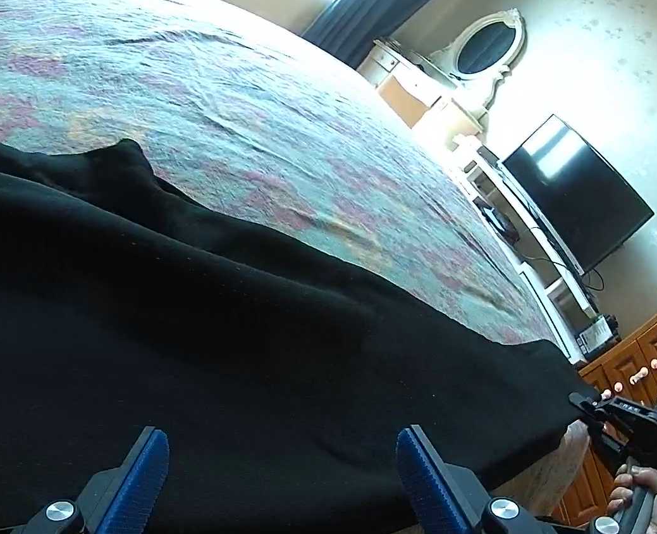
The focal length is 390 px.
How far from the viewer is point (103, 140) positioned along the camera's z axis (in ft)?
0.801

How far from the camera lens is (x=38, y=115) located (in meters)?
0.218

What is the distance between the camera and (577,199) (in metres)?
1.540

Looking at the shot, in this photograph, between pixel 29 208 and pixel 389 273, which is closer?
pixel 29 208

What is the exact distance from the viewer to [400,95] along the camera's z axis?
241.4 centimetres

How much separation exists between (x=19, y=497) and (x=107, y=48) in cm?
49.3

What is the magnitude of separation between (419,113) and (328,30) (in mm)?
1042

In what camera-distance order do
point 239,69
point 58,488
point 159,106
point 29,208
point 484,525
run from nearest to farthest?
point 484,525 < point 58,488 < point 29,208 < point 159,106 < point 239,69

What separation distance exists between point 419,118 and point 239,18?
148.7 centimetres

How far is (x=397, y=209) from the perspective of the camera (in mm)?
545

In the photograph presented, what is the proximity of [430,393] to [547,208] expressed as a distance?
177.9 centimetres

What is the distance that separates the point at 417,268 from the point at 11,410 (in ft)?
1.356

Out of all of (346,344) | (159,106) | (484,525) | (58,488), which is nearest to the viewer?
(484,525)

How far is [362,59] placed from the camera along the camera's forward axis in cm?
279.7

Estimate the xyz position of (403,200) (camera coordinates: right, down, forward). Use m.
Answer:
(0.117, -0.104, 0.595)

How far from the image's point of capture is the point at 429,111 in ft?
7.233

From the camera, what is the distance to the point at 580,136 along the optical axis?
159.9 cm

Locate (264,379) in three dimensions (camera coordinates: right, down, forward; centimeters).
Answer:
(-3.0, 5.3, 17.7)

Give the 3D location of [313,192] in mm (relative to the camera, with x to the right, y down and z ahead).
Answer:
(-14, -78, 400)

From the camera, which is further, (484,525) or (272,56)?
(272,56)

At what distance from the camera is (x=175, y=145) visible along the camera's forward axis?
0.297 m

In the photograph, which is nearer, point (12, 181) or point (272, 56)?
point (12, 181)

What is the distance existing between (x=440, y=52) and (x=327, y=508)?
10.576 ft
